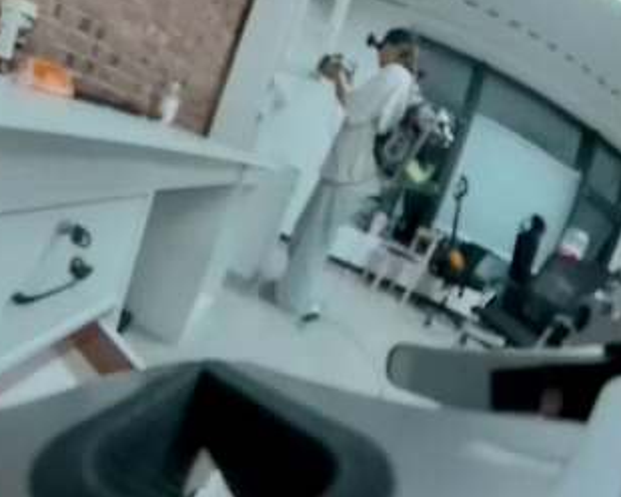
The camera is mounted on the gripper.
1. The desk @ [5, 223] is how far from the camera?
15.1 centimeters
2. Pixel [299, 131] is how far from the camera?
258.9 centimeters
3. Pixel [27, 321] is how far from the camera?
21.7 centimeters
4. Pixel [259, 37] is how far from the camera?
152.1 centimeters
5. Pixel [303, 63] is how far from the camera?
159.8 centimeters
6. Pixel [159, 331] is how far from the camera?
96.8 centimeters
